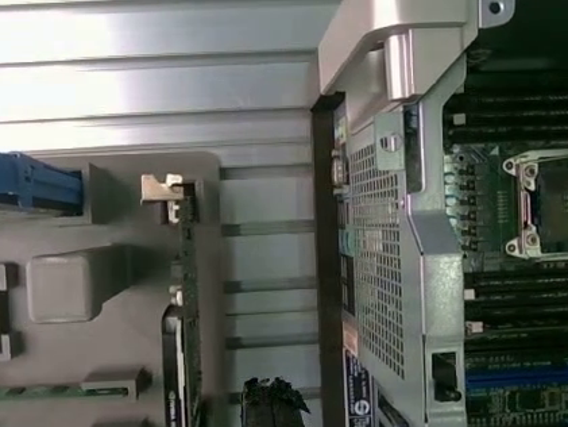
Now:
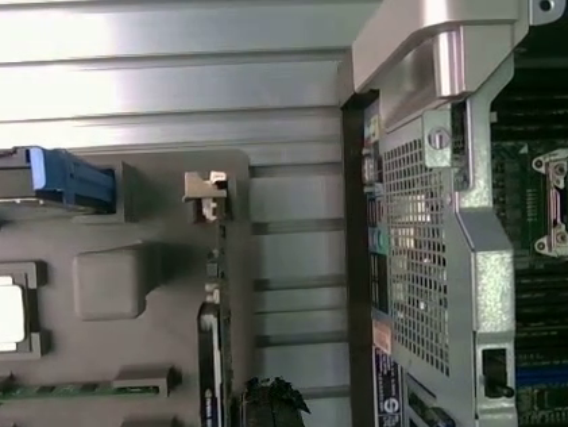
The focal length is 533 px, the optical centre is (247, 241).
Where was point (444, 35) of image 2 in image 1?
[395, 38]
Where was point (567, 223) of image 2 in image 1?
[537, 225]
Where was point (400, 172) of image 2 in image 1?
[364, 173]
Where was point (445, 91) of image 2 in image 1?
[396, 94]
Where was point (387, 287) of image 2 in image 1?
[354, 289]
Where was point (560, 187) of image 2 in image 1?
[531, 188]
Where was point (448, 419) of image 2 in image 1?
[403, 422]
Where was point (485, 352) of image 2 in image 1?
[434, 355]
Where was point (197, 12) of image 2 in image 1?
[168, 14]
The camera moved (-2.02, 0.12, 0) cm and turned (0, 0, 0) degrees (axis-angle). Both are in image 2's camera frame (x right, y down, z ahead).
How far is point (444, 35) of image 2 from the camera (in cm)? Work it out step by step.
In image 1: (395, 38)
Lens distortion: small
With the camera's turn undone = (395, 38) rotated by (0, 0, 0) degrees = (395, 38)
Parallax in x = 395 − 444 = -49 px
Pixels from centre = 395 − 247 = 148 px
Depth = (focal length × move right − pixels from centre × move ahead) / parallax = (533 × (-2.02) − 148 × 0) / (-49) = (-1076.66 − 0) / (-49) = -1076.66 / (-49) = 22.0 cm
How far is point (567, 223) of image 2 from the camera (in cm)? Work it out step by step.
In image 1: (537, 225)
Lens distortion: small
With the camera's turn undone = (537, 225) rotated by (0, 0, 0) degrees = (537, 225)
Parallax in x = 537 − 567 = -30 px
Pixels from centre = 537 − 247 = 290 px
Depth = (focal length × move right − pixels from centre × move ahead) / parallax = (533 × (-2.02) − 290 × 0) / (-30) = (-1076.66 − 0) / (-30) = -1076.66 / (-30) = 35.9 cm
